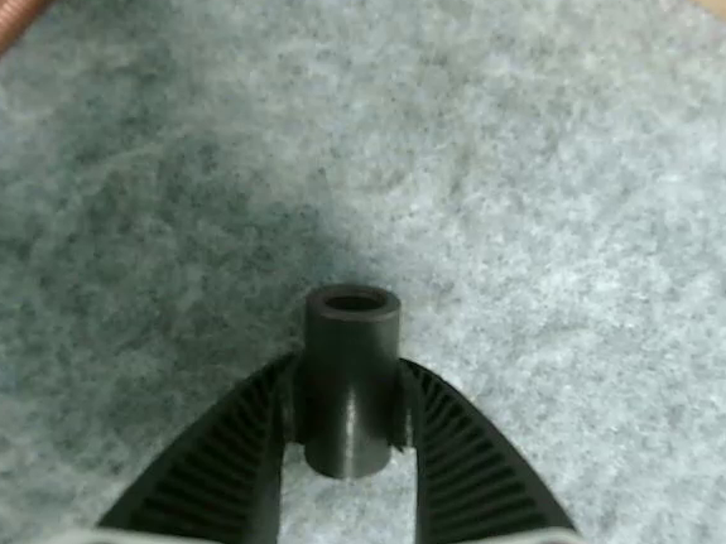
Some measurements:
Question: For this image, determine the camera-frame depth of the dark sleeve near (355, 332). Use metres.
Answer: That's 0.102 m.

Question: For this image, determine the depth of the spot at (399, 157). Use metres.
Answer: That's 0.134 m.

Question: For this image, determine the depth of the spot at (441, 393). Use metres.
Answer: That's 0.108 m.

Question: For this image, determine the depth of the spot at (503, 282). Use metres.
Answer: That's 0.137 m.

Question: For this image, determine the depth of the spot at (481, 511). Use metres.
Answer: That's 0.081 m.

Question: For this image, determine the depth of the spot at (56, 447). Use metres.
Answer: That's 0.115 m.

